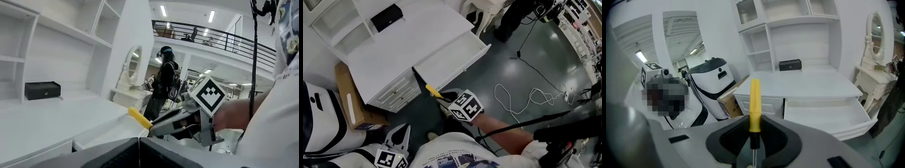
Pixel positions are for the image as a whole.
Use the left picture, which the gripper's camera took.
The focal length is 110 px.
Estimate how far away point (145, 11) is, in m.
1.87
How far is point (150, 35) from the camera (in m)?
2.42
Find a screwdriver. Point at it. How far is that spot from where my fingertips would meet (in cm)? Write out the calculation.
Where the fingertips would meet: at (147, 135), depth: about 11.0 cm
Screwdriver: at (140, 117), depth: about 26.1 cm
Forward = object depth - fingertip depth = 26.1 - 11.0 = 15.1 cm
Right of the fingertips: about -0.7 cm
Down from the fingertips: about 2.6 cm
Distance = sqrt(forward^2 + right^2 + down^2) = sqrt(15.1^2 + (-0.7)^2 + 2.6^2) = 15.3 cm
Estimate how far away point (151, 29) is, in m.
2.40
